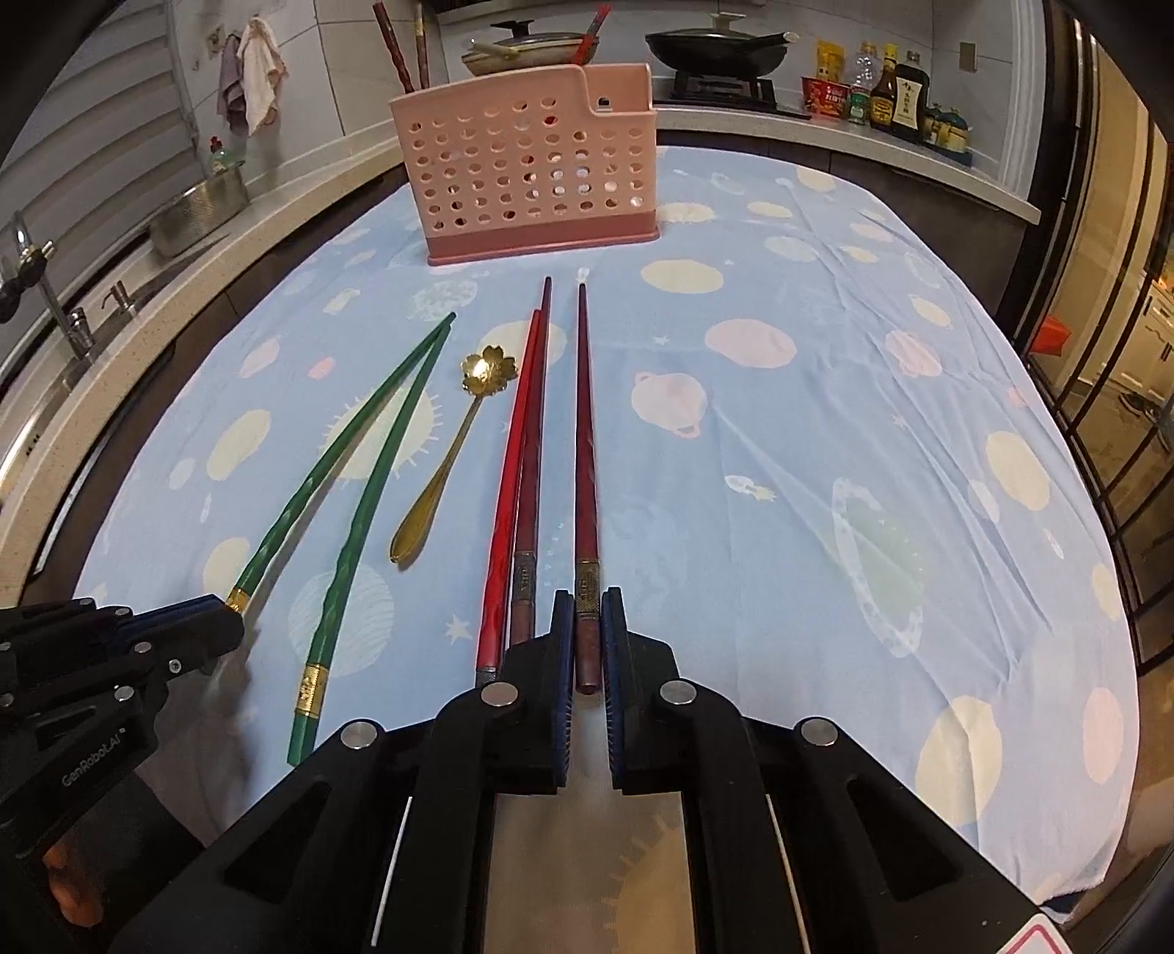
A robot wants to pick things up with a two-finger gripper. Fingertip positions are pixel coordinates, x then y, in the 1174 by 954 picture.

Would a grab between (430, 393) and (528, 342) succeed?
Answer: Yes

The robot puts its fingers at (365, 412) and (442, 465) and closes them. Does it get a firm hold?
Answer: No

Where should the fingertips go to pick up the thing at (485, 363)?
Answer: [[444, 387], [536, 358]]

